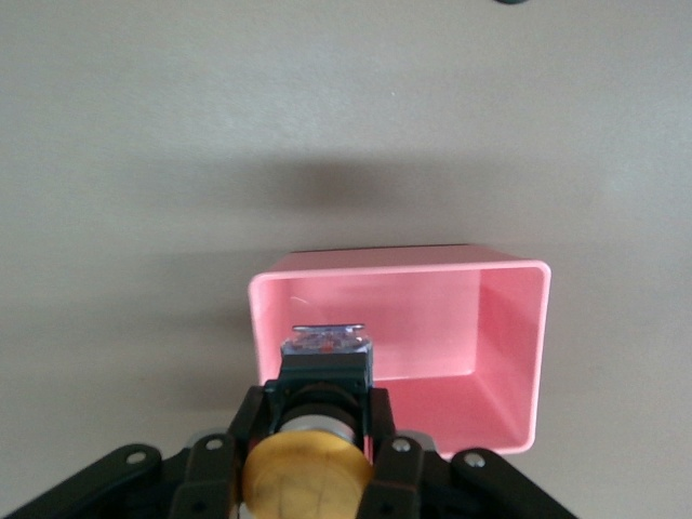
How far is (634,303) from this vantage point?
0.293 m

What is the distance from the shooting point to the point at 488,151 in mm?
261

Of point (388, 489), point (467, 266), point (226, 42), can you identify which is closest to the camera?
point (388, 489)

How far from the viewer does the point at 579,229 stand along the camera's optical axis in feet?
0.909

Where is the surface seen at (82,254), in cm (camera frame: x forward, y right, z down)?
(25.8, -16.5, -0.4)

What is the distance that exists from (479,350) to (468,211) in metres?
0.096

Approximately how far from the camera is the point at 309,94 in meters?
0.245

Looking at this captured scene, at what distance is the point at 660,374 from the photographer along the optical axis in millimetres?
309

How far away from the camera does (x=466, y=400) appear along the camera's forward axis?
10.70 inches

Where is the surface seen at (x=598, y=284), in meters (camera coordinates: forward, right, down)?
(0.288, 0.173, 0.016)

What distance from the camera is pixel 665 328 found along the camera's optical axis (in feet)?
0.984

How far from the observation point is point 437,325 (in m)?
0.285

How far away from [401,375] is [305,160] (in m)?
0.159

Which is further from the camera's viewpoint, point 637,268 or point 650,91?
point 637,268

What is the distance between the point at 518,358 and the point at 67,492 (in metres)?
0.217

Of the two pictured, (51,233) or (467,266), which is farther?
(51,233)

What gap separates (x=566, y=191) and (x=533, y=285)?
0.297ft

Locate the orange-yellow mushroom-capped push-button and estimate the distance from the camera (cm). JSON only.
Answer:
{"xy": [305, 480], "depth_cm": 10.9}
